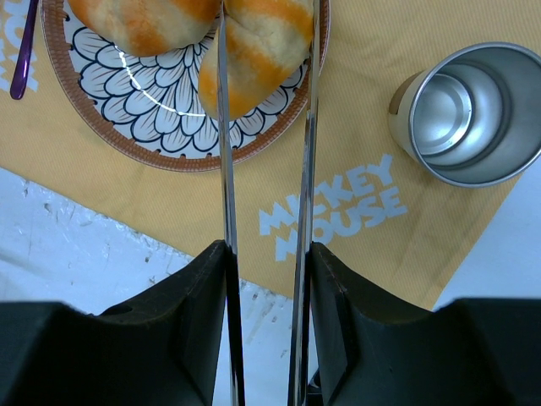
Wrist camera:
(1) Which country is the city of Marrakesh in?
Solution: Marrakesh is in Morocco.
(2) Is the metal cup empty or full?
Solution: Empty
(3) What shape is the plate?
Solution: Round
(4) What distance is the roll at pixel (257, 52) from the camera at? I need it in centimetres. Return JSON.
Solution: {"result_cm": 18.1}
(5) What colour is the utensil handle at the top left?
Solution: The utensil handle is purple.
